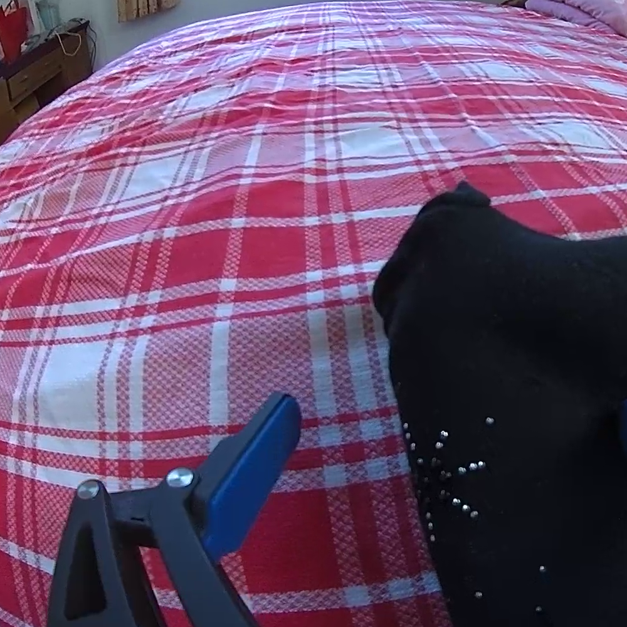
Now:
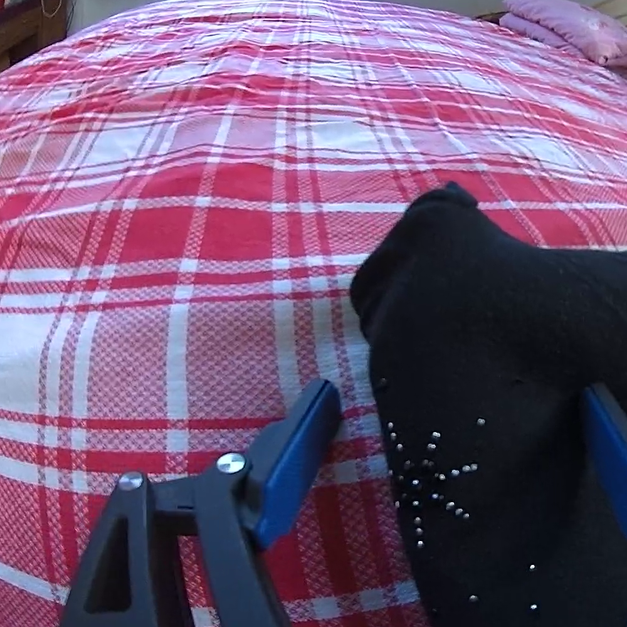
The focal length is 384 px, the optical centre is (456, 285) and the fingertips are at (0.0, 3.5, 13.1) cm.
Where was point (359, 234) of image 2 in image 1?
[389, 239]
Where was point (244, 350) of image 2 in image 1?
[281, 359]
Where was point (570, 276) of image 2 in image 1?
[587, 271]
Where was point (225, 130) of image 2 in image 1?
[255, 150]
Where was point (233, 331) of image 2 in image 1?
[271, 342]
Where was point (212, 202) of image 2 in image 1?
[247, 223]
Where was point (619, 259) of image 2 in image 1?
out of view
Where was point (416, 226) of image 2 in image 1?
[425, 232]
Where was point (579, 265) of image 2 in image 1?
[598, 257]
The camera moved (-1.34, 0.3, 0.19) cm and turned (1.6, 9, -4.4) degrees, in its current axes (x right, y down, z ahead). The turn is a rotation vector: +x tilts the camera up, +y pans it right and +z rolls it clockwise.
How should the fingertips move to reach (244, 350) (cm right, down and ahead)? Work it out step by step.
Match in image 1: (281, 359)
Lens distortion: too large to triangulate
Estimated depth ≈ 11.2 cm
Right of the camera ≈ -7.0 cm
Down from the camera ≈ 2.2 cm
Offset = (right, down, depth) - fingertips = (-7.0, 2.2, 11.2) - (0.0, 3.5, 13.1) = (-7.0, -1.3, -1.9) cm
If I closed now, would that point be between the fingertips? no
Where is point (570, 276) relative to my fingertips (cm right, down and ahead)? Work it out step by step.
Match in image 1: (587, 271)
Lens distortion: small
Without the rotation = (587, 271) rotated by (-1.6, -9, 4.4) degrees = (523, 290)
Disparity in x = 523 - 570 = -47 px
Pixels from centre = 523 - 456 = 67 px
Depth = (focal length × move right - pixels from centre × move ahead) / disparity = (384 × (-1.34) - 67 × 0.19) / (-47) = (-514.56 - 12.73) / (-47) = -527.29 / (-47) = 11.2 cm
Right of the camera = (x - centre x) × depth / focal length = (570 - 456) × 11.2 / 384 = 3.3 cm
Down from the camera = (y - centre y) × depth / focal length = (276 - 285) × 11.2 / 384 = -0.3 cm
Offset = (right, down, depth) - fingertips = (3.3, -0.3, 11.2) - (0.0, 3.5, 13.1) = (3.3, -3.8, -1.9) cm
If I closed now, would that point be between the fingertips? no
